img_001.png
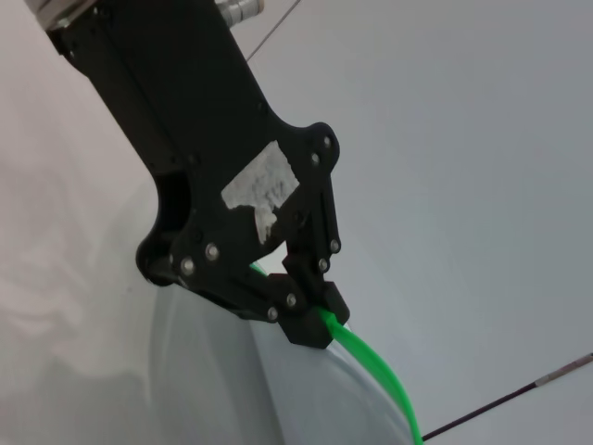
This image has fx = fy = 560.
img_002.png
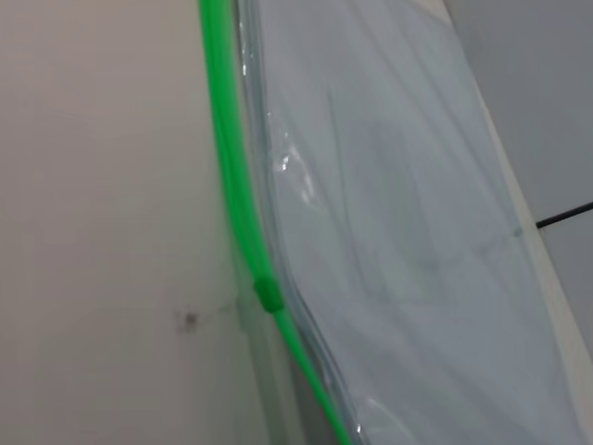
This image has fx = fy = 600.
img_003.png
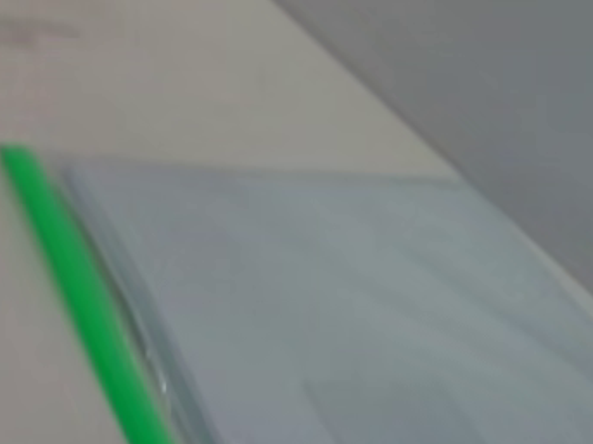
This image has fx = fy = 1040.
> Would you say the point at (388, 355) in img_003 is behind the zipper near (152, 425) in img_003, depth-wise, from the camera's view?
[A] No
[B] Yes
B
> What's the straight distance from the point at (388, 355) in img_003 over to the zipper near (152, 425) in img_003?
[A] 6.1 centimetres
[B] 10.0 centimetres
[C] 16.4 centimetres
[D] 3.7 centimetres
B
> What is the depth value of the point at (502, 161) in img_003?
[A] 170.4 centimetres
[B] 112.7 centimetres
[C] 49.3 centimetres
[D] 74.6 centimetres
C
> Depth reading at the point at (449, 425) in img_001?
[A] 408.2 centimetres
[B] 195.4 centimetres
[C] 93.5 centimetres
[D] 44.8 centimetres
D
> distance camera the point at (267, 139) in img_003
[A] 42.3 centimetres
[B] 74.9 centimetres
A
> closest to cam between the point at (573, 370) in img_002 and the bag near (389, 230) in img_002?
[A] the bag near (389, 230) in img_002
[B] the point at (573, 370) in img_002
A
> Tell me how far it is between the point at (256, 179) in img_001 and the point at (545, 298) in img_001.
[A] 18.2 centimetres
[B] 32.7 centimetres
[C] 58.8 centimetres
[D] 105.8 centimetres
B
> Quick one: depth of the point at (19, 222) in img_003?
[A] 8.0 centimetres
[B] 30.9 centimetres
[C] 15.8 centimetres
B
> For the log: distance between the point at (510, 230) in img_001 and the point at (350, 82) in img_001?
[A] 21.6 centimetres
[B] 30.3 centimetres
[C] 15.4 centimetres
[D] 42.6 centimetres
A
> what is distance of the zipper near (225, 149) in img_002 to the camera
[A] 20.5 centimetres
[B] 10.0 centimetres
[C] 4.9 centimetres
A
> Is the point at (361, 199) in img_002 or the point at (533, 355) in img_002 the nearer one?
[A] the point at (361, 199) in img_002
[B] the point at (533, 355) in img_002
A
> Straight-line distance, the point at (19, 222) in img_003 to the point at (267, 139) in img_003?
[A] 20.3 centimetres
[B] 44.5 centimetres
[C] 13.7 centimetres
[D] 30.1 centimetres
C
